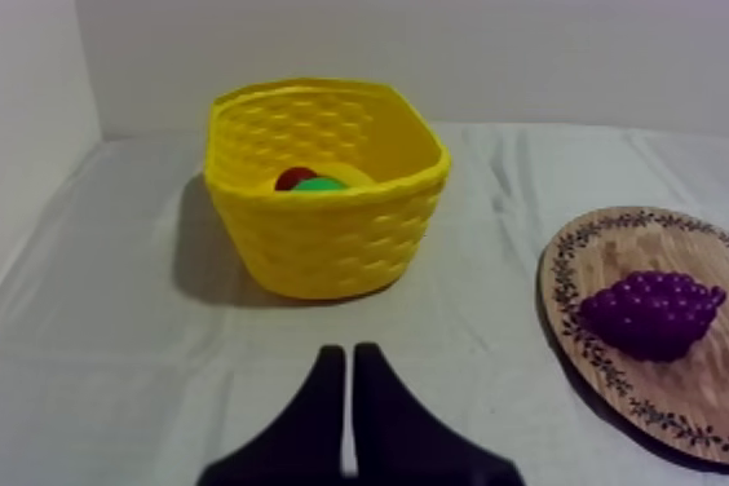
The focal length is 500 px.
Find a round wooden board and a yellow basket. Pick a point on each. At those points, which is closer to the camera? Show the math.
Round wooden board: pixel (694, 401), depth ≈ 28.8 cm
Yellow basket: pixel (326, 242), depth ≈ 35.6 cm
Comparison: 28.8 < 35.6
Answer: round wooden board
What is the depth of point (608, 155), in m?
0.597
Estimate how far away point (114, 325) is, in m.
0.389
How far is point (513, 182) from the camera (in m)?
0.539
